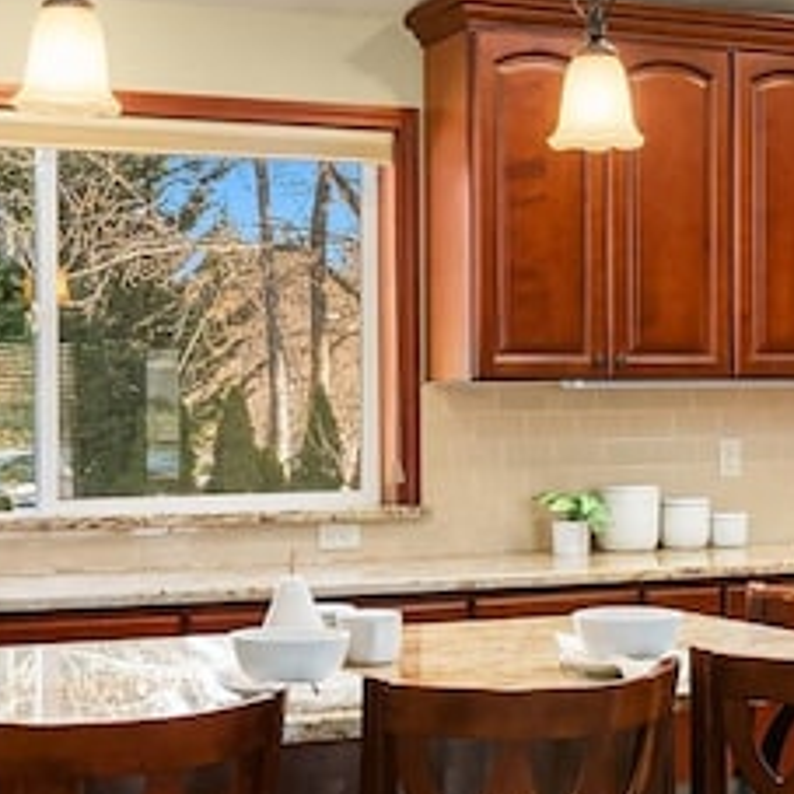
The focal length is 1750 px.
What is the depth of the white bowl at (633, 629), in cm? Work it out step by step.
Edge pixels: (572, 633), (680, 633)
Physical size ≈ 16.7 cm
Size in pixels = 680 - 572 = 108 px
Depth = focal length * physical size / size in pixels = 1750 * 16.7 / 108 = 270.6 cm
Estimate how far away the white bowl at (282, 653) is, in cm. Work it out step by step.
Edge pixels: (232, 650), (346, 650)
Physical size ≈ 16.1 cm
Size in pixels = 346 - 232 = 114 px
Depth = focal length * physical size / size in pixels = 1750 * 16.1 / 114 = 247.1 cm
